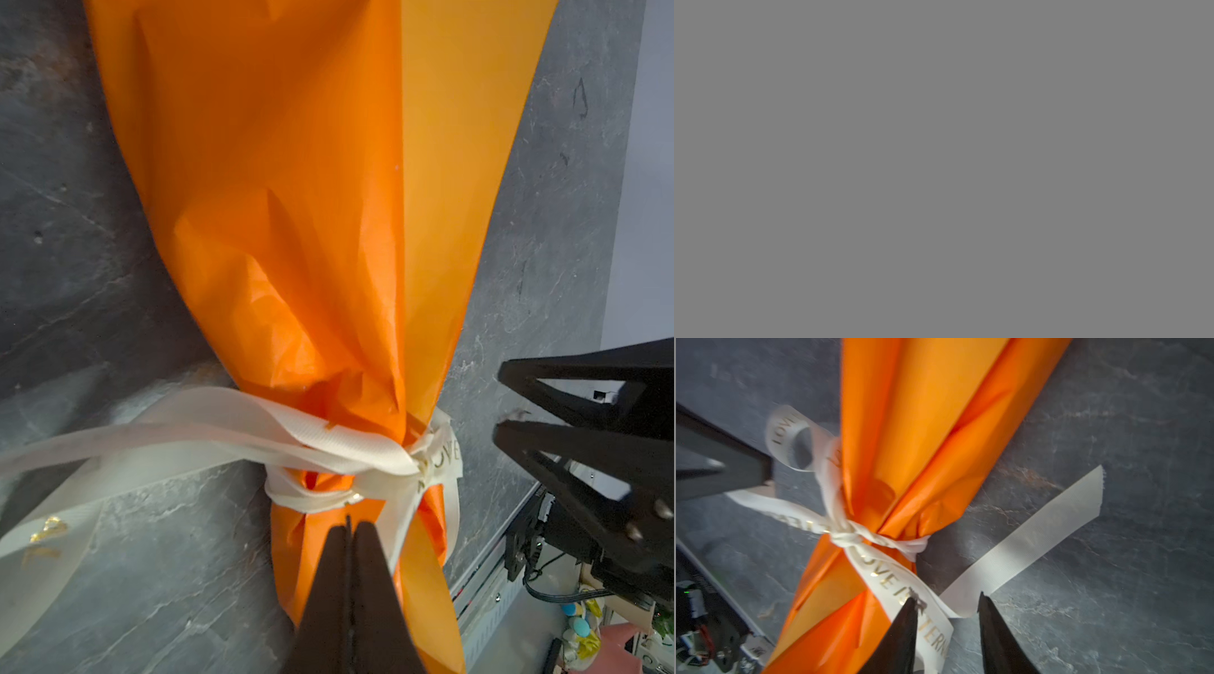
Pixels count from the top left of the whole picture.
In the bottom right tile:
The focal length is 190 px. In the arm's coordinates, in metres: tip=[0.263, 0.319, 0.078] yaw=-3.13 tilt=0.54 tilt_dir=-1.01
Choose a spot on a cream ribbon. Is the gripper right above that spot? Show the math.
Cream ribbon: at (847, 535)
Spot straight below the gripper: (969, 562)
Error right in the picture ~ -0.058 m
Error up in the picture ~ 0.031 m
Picture right, in the arm's axes = (cos(yaw), sin(yaw)) = (cos(-3.13), sin(-3.13)) = (-1.000, -0.012)
Picture up, in the arm's axes = (-sin(yaw), cos(yaw)) = (0.012, -1.000)
Move = error right * picture right + error up * picture up = -0.058 * (-1.000, -0.012) + 0.031 * (0.012, -1.000) = (0.058, -0.030) m
New position = tip + move = (0.263, 0.319) + (0.058, -0.030) = (0.321, 0.289) m
Distance to move = sqrt(0.058**2 + (-0.030)**2) = 0.065 m
Lined up (within 0.02 m)? 0.065 >= 0.02, so no
